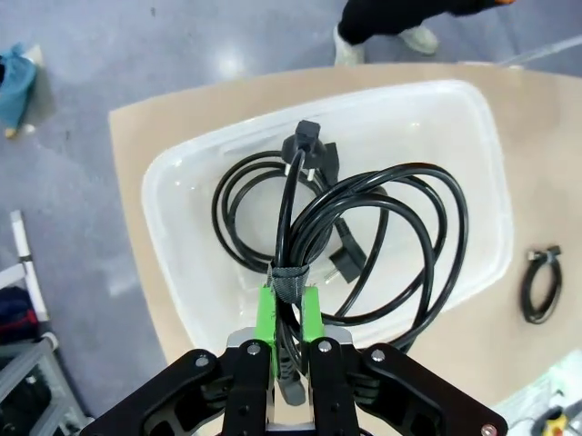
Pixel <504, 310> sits 447 mm from the camera.
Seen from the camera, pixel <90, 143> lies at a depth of 1118 mm.
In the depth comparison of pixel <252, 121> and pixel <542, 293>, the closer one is pixel <252, 121>.
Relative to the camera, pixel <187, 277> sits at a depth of 282 mm.
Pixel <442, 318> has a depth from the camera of 427 mm.
